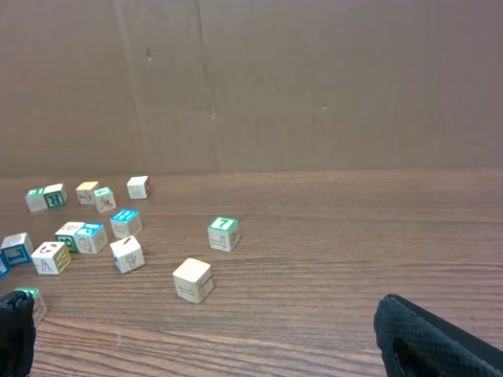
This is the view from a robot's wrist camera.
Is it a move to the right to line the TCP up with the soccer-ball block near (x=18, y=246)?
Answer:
No
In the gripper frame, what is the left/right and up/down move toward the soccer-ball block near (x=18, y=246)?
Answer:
260 millimetres left, 185 millimetres down
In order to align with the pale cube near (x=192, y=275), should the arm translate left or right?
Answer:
Left
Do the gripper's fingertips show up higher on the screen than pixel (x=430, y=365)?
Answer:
Yes
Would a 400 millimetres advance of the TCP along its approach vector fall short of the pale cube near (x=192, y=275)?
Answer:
No
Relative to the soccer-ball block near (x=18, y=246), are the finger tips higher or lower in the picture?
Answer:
Lower
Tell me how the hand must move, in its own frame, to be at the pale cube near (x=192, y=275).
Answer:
23 millimetres left, 154 millimetres down, 205 millimetres forward
